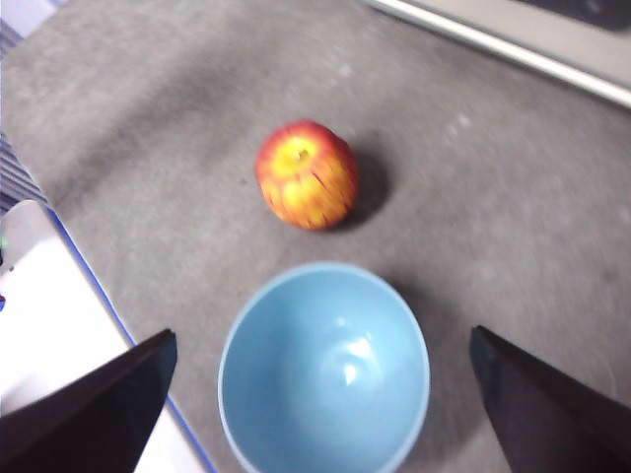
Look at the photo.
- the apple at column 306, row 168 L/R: left
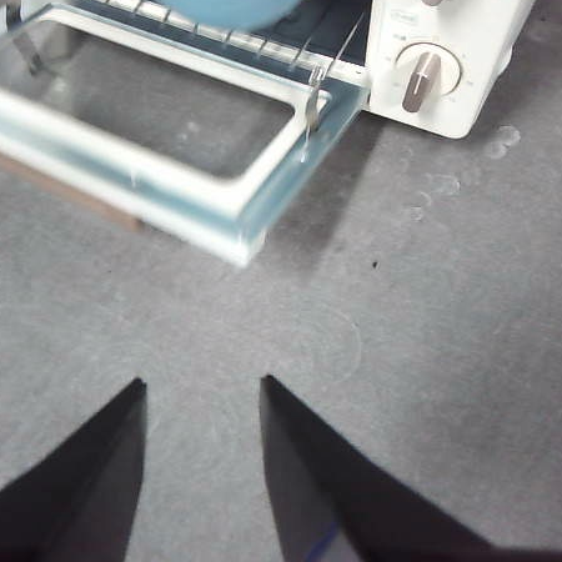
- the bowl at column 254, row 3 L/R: right
